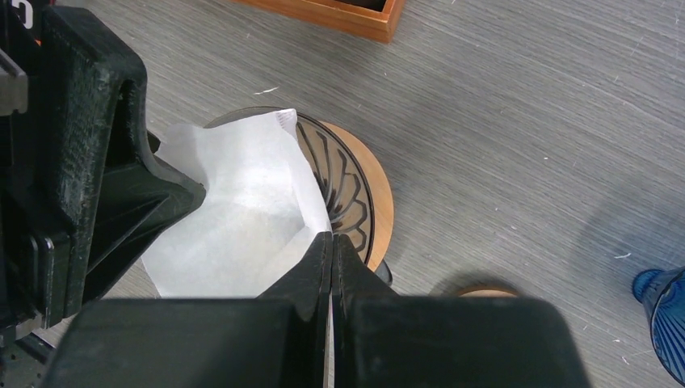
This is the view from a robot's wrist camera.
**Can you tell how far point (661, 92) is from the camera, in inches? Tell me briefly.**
The camera is 11 inches from point (661, 92).

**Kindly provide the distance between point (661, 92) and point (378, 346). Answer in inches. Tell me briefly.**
Around 14 inches.

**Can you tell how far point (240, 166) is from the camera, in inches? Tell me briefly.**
Estimated at 6 inches.

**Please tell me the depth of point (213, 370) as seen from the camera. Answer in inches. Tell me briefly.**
About 1 inch from the camera.

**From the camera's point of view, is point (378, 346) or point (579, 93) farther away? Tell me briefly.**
I think point (579, 93).

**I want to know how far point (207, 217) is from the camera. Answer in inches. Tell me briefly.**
6 inches or so.

